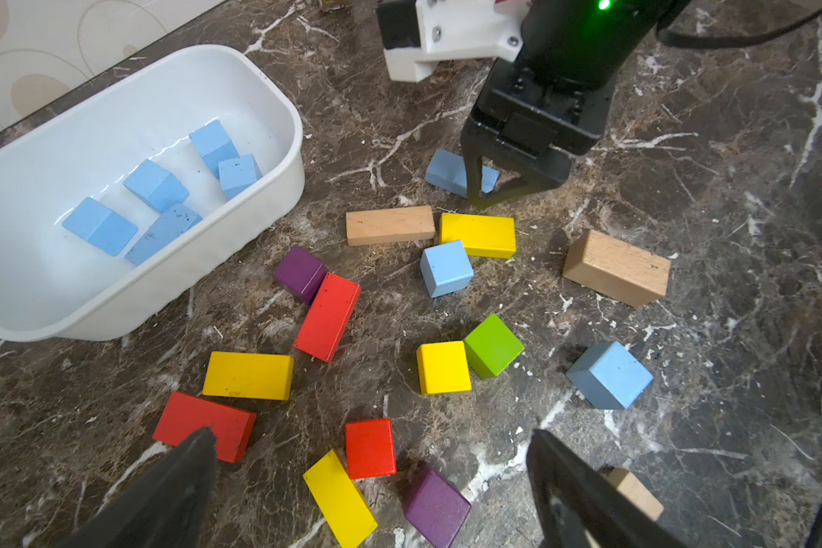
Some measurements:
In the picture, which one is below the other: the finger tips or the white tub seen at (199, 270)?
The finger tips
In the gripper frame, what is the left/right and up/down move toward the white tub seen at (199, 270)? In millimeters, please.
Left 136mm, down 26mm
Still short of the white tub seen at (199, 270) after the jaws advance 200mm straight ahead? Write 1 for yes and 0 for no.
0
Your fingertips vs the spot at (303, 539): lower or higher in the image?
Higher
